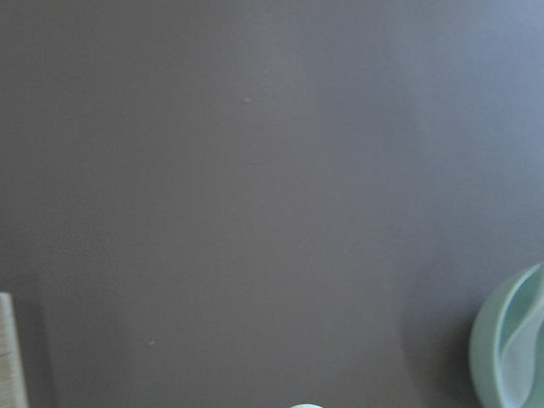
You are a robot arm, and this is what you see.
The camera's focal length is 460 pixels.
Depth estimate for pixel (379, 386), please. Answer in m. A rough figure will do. Maybe 0.31m.
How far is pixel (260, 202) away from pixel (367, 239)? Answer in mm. Best guess: 85mm.
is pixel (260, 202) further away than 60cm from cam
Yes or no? No
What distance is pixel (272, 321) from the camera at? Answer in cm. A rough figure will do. That's 30cm.
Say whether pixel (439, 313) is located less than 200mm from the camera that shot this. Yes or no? No
